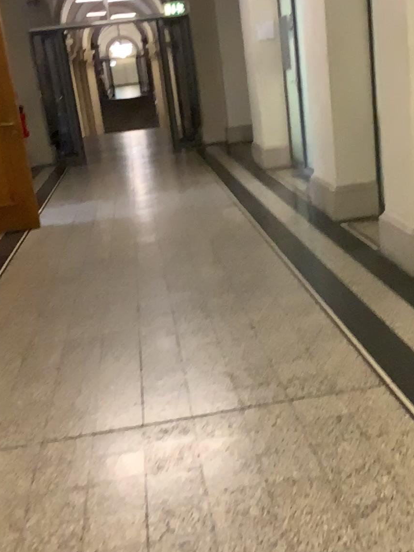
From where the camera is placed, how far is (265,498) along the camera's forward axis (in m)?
2.46

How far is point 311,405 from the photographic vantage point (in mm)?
3084

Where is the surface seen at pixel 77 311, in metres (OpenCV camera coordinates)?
(-0.78, 0.21, 4.68)

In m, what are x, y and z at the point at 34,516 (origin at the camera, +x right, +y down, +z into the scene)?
(-0.57, 0.79, 2.53)

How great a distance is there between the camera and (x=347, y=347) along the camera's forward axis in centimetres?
362

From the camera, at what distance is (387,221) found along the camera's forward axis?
4.74 metres

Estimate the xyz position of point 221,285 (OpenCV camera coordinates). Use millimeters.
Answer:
(92, 63, 4784)

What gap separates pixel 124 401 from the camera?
3351 millimetres

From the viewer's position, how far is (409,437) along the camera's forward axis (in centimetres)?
272

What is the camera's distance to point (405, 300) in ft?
13.6

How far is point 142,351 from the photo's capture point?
155 inches

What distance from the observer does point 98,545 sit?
2327 millimetres
